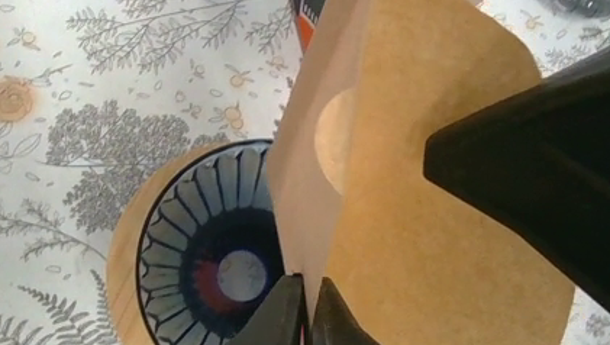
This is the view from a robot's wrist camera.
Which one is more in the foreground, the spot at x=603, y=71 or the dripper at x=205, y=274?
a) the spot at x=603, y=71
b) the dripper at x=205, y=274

a) the spot at x=603, y=71

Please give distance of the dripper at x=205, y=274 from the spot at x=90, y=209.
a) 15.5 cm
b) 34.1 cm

a) 15.5 cm

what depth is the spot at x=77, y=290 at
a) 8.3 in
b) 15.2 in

b) 15.2 in

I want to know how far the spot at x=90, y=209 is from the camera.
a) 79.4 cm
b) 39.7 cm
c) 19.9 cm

b) 39.7 cm

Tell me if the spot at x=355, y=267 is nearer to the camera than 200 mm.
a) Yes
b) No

a) Yes

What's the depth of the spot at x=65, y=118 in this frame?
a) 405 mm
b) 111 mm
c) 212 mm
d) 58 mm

a) 405 mm

